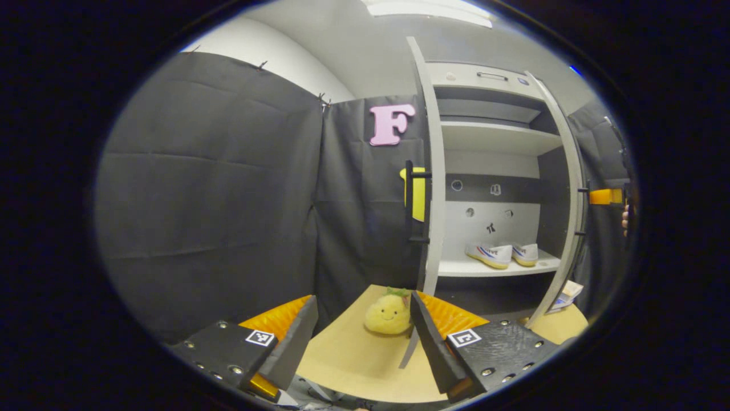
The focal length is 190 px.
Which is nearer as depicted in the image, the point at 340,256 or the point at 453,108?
the point at 453,108

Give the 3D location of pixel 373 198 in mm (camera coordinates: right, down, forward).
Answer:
(49, -58, 1022)

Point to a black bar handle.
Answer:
[409, 199]

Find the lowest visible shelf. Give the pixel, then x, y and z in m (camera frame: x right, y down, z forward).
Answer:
(471, 269), at (0.340, 0.223, 0.478)

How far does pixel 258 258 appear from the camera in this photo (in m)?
0.74

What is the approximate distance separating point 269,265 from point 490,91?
127.0 centimetres

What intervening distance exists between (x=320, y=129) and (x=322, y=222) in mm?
716

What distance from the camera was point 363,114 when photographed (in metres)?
1.03

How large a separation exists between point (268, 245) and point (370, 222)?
0.58 meters

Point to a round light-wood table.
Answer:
(348, 365)

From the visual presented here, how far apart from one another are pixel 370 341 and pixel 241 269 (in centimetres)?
68.1

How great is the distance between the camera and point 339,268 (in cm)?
106.2

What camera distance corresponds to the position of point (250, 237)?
0.71m

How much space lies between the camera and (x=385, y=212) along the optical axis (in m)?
1.00

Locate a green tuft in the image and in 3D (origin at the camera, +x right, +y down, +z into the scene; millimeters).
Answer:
(396, 291), at (139, 423, 718)

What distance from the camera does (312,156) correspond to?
106.7 cm

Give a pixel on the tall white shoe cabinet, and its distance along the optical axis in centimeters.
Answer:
(493, 171), 62.5 centimeters

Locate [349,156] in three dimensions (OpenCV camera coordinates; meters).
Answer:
(-0.094, -0.353, 1.073)

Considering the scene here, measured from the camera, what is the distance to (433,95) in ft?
0.70

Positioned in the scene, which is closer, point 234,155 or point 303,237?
point 234,155

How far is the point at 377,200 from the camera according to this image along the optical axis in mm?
1014

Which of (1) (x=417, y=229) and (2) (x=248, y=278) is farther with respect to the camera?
(1) (x=417, y=229)
